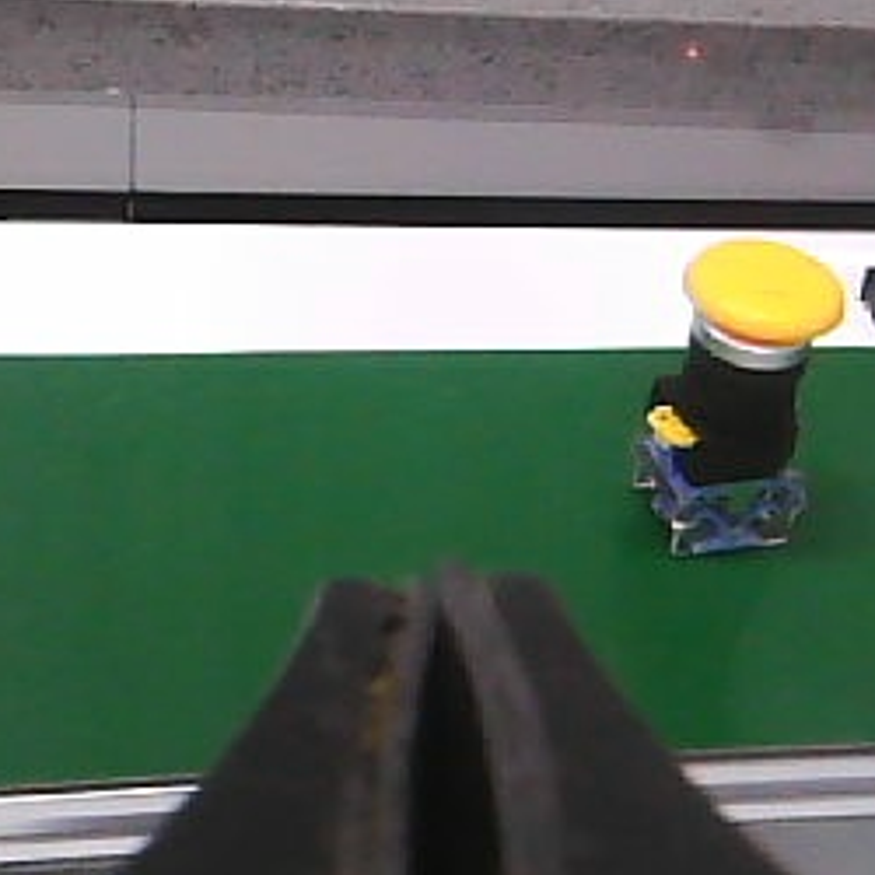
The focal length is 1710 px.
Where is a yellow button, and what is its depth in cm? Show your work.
Location: (757, 288)
Opposite edges: (687, 294), (841, 294)
Span in the image = 841 - 687 = 154 px
Real span ≈ 3.6 cm
Depth = focal length · real span / span in the image = 1710 · 3.6 / 154 = 40.0 cm
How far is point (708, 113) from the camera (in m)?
0.661
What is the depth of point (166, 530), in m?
0.421
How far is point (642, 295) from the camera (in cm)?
64.5
